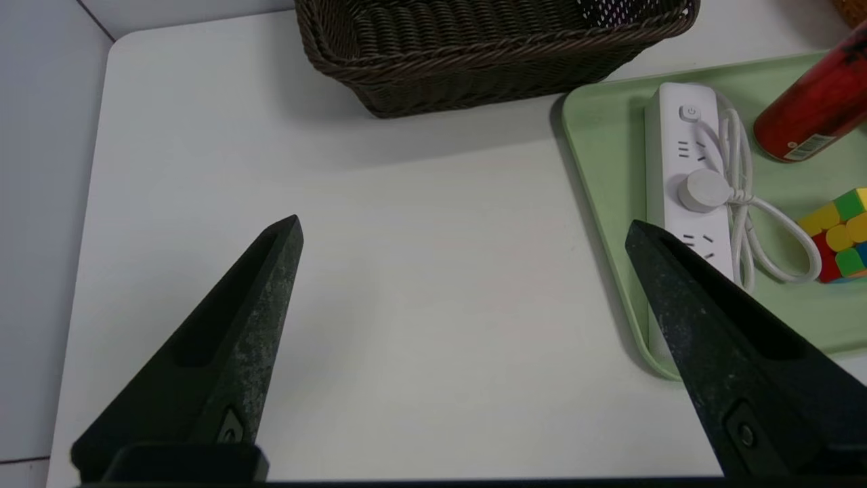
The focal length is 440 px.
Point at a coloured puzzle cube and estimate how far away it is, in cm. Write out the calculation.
Location: (835, 224)
Edge pixels: (832, 201), (832, 282)
Size in the image = 282 - 201 = 81 px
Real size ~ 6.1 cm
Depth = focal length * real size / size in the image = 440 * 6.1 / 81 = 33.1 cm
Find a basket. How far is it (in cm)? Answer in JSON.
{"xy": [425, 55], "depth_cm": 30.7}
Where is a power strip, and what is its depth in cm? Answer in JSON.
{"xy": [681, 106], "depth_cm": 36.4}
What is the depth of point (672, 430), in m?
0.30
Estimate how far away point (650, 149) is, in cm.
37.3
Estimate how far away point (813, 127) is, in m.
0.34
